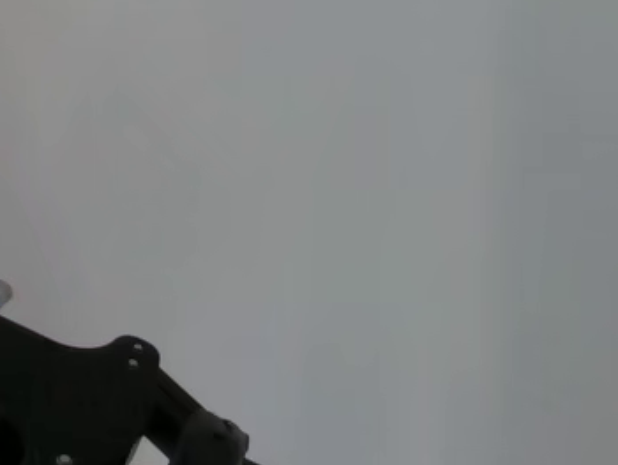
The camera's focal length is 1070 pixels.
Say the depth of the plain white wall at 585,204. Measure in centimetres.
Somewhere near 48.2cm.
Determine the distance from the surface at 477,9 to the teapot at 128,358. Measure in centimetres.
I can't find the teapot in this picture.
camera to the surface at 345,308 distance pls
Measure in centimetres.
It's 61.1cm away.
Checking: how far is the surface at 143,78 from the surface at 60,365? Measure in centimetres.
41.2cm
